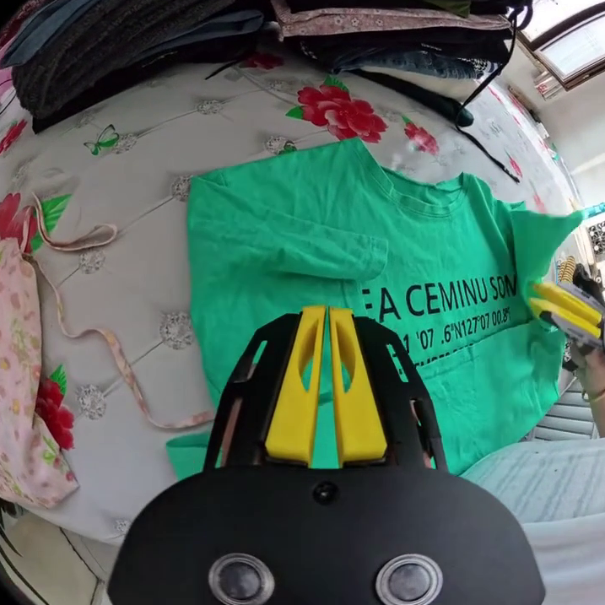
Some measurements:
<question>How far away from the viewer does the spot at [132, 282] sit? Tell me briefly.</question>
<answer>I'd estimate 0.197m.</answer>
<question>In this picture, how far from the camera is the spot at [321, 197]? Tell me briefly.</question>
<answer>About 0.256m from the camera.</answer>
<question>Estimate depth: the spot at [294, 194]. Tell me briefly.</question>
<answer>Around 0.247m.</answer>
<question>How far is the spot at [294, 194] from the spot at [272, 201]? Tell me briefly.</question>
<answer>That's roughly 0.027m.</answer>
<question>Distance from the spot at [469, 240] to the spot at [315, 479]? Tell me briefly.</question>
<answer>0.405m</answer>
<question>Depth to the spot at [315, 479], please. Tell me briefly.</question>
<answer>It's 0.048m away.</answer>
